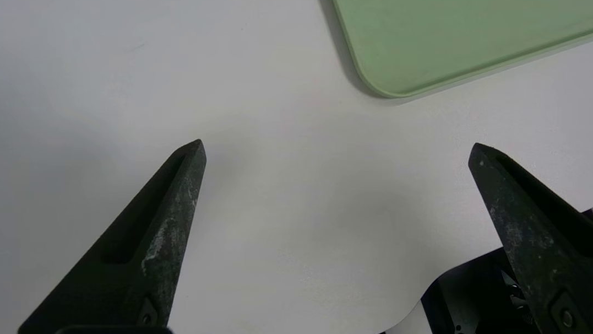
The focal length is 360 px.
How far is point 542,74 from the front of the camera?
0.296 m

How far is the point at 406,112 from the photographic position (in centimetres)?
28.0

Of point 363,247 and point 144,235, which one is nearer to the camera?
point 144,235

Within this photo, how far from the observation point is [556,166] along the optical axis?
0.963 feet

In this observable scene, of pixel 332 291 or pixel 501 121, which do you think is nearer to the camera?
pixel 332 291

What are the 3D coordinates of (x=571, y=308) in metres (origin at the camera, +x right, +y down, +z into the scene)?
(0.061, 0.032, 0.076)

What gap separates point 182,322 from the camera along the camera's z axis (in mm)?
252

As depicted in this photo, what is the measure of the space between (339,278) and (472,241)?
0.114m

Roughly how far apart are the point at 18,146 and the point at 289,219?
7.55 inches

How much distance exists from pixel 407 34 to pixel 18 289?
33.4 cm

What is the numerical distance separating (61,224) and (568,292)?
0.915 feet

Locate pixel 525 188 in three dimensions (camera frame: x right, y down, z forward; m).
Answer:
(0.066, 0.006, 0.099)

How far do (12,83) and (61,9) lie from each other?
0.201ft

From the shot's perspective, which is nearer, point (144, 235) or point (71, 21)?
point (144, 235)

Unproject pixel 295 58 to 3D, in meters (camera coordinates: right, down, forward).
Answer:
(-0.001, -0.083, 0.272)

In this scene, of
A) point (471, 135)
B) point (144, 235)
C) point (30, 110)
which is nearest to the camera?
point (144, 235)

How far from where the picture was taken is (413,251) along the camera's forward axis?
10.81 inches

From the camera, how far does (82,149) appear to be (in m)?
0.251

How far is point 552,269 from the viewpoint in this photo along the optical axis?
0.270 ft

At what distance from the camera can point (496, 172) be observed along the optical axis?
0.108m

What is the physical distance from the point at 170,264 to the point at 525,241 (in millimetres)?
94

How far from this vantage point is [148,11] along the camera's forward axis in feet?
0.856

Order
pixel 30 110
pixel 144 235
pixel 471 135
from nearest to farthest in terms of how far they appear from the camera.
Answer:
1. pixel 144 235
2. pixel 30 110
3. pixel 471 135
